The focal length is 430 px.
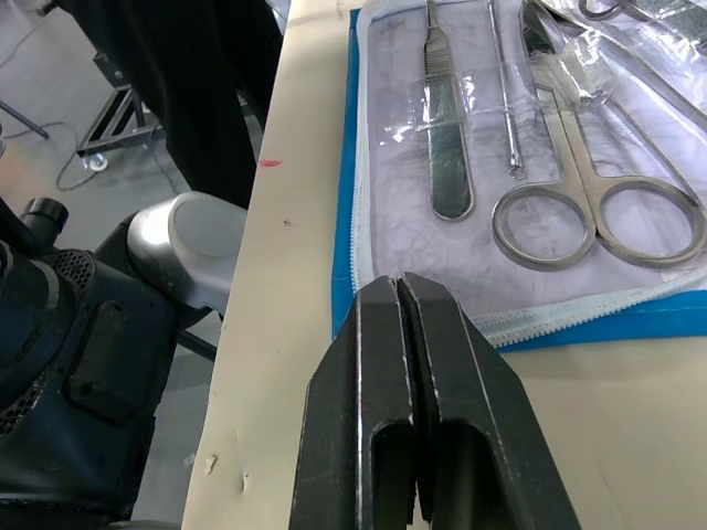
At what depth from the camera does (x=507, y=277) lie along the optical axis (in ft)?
0.326

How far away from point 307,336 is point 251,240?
40mm

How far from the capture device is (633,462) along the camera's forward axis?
0.075 m

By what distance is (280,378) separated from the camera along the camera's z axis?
0.099m

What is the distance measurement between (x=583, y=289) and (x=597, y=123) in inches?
2.13

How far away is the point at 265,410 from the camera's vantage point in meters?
0.095

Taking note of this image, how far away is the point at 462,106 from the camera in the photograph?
13.8 cm

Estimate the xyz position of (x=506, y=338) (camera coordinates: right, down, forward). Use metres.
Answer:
(0.032, 0.016, 0.090)

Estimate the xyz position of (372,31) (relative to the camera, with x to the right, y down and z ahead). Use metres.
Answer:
(0.008, -0.097, 0.181)

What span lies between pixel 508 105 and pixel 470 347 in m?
0.092

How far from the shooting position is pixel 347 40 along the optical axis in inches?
7.61

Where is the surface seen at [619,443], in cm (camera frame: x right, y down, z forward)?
(4.7, 3.3, 7.7)

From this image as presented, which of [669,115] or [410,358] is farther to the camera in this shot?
[669,115]

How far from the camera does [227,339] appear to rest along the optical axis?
0.361 ft

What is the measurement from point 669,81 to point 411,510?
5.07 inches

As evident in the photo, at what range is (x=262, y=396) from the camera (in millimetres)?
97

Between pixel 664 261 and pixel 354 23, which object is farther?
pixel 354 23

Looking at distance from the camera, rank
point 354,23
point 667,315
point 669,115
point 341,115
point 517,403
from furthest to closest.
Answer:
point 354,23 → point 341,115 → point 669,115 → point 667,315 → point 517,403

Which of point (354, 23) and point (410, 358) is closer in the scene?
point (410, 358)

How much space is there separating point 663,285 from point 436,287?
0.047 m

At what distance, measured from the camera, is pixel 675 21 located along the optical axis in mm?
133

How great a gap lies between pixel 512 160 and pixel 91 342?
8.77 inches

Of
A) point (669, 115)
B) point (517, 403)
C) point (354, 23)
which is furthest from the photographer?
point (354, 23)
